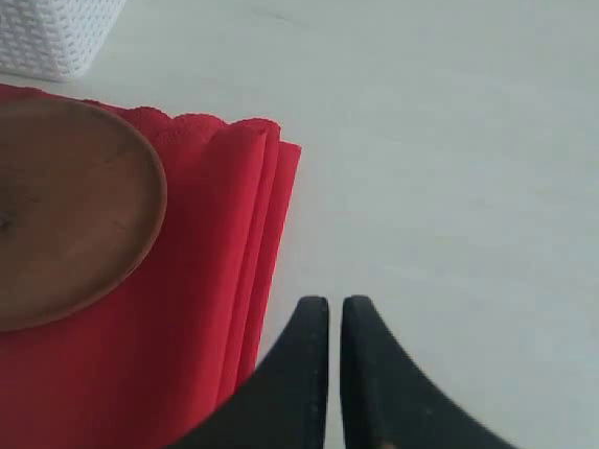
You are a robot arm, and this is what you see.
Input: left/right distance from the fingertips to the red cloth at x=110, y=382
In m, please. Count right as positive.
Output: -0.108
Input: fingertips to the red cloth, forward component along the gripper's axis only, in m?
Output: 0.107
Input: Gripper-frame vertical error to the red cloth, in m? Use signs: + is up.
Output: -0.107
Input: The round brown plate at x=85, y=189 sideways from the fingers: how far, in m? Count right as positive.
Output: -0.143
